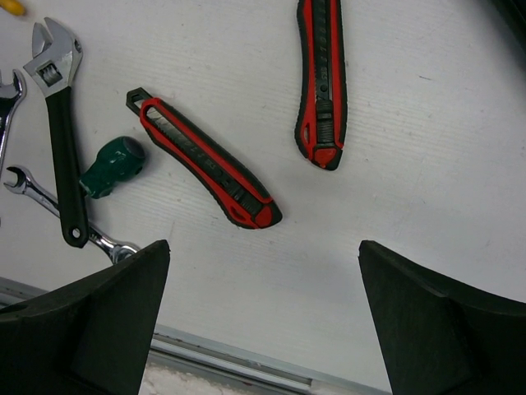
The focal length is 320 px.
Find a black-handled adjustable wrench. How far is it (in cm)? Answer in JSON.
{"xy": [57, 53], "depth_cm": 26.3}
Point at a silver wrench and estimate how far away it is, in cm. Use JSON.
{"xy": [117, 251], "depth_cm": 29.4}
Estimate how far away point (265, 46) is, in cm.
25.8
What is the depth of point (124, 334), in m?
0.103
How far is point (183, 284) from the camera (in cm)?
29.6
